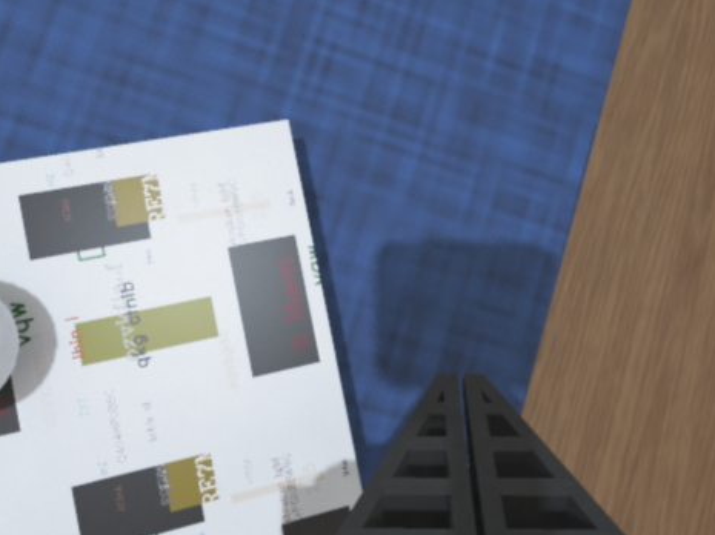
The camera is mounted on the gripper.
Q1. Give the up/down error between the gripper's forward axis and the book located at (139,383), measured in the wrist camera view. [cm] Count down as positive.
A1. 0.8

Q2. How far forward of the tool tip is the book located at (139,383), along the tool axis, in cm?
A2. 0.8

Q3. Along the approach axis only, how far from the fingertips to the spot at pixel (228,403), in cm?
A3. 0.8

Q4. how much left or right till im lined up with the book located at (139,383)
[cm] Positive means right.
A4. -7.7

Q5. Looking at the gripper, is the spot at pixel (228,403) off to its left or its right?
A5. left

Q6. my fingertips and the spot at pixel (188,2), less than 32 centimeters apart? (Y/N)
A6. Y

